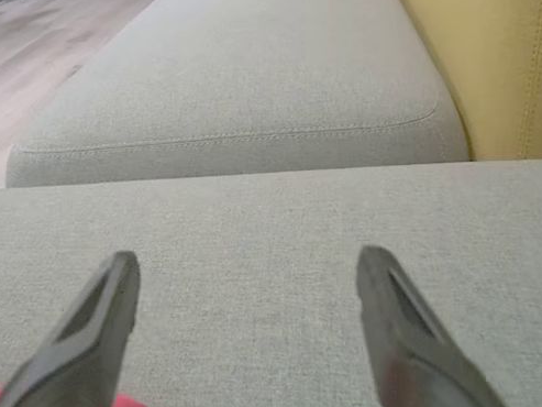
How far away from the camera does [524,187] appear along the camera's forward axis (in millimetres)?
375

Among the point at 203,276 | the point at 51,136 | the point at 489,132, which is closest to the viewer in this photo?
the point at 203,276

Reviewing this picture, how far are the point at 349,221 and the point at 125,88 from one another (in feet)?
1.445

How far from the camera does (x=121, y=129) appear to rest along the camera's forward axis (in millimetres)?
633

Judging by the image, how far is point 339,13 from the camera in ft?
2.894

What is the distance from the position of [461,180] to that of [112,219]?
0.254 metres

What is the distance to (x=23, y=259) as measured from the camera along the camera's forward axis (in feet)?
1.169

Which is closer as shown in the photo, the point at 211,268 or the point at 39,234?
the point at 211,268

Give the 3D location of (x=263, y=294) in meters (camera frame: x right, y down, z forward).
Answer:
(-0.004, 0.050, 0.296)

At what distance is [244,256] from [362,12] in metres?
0.680

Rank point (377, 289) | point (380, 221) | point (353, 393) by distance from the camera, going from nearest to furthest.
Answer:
point (377, 289) < point (353, 393) < point (380, 221)

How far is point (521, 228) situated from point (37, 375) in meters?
0.315

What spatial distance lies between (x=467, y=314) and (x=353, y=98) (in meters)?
0.388

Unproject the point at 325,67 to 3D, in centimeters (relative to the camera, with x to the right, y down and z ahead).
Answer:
(6.7, -16.6, 67.5)

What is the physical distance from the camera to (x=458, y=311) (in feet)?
0.892

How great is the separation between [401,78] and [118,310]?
618 millimetres

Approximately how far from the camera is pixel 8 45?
8.571 feet

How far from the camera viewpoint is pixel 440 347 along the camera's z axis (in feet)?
0.272

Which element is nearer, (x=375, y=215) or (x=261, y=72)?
(x=375, y=215)

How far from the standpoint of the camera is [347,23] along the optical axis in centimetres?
83.5

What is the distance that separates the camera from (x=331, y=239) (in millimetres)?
337

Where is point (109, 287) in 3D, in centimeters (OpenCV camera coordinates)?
(-2.9, 1.5, 9.4)

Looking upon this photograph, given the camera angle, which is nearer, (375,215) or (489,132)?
(375,215)
